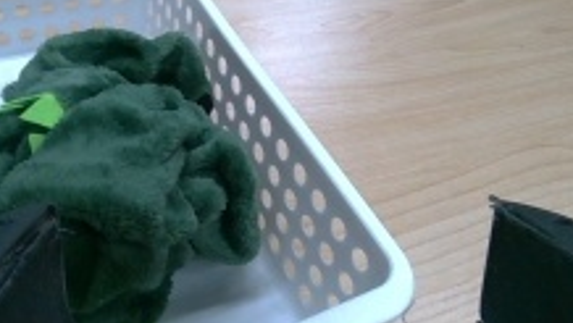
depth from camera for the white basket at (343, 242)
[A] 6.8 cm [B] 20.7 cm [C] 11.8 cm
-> B
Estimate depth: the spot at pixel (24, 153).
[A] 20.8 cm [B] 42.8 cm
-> A
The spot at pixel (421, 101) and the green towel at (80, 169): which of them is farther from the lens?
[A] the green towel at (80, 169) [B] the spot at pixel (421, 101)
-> B
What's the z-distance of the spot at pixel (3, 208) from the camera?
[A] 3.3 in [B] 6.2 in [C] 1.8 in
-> B
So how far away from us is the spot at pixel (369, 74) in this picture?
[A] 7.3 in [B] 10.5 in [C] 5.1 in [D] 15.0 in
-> D
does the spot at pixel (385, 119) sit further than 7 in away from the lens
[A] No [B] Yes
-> B
